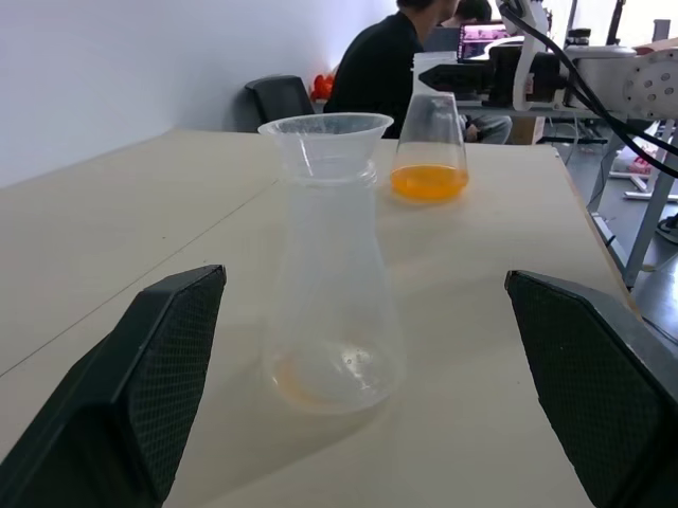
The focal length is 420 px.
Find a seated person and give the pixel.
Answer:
(386, 65)

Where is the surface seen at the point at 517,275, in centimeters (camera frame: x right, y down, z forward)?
(4.2, 0.5, 9.9)

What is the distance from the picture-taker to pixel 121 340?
6.3 centimetres

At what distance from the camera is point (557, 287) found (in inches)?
3.24

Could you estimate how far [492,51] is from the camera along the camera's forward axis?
0.34 m

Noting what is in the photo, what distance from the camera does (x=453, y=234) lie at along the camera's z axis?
0.40 meters

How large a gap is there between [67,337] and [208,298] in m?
0.25

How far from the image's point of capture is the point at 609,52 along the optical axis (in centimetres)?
30.5

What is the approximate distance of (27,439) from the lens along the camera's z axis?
0.05 meters

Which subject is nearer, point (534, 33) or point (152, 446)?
point (152, 446)

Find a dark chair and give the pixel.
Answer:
[282, 101]

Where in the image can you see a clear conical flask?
(429, 148)

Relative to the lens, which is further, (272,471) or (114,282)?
(114,282)

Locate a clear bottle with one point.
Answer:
(329, 287)

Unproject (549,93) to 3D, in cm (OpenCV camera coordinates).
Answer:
(16.6, -12.8, 32.7)

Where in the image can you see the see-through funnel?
[327,132]

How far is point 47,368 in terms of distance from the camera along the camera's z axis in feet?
0.82

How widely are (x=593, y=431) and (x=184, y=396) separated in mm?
70

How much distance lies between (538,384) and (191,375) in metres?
0.07

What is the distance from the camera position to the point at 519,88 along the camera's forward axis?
329mm

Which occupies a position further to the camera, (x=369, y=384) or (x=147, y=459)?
(x=369, y=384)
